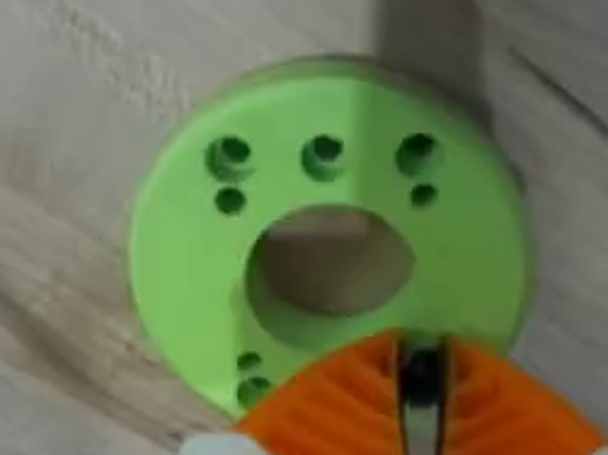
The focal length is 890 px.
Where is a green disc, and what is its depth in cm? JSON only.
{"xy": [320, 134], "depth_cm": 18.0}
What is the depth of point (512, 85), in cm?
19.2
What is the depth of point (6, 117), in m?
0.193
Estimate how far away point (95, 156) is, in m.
0.198
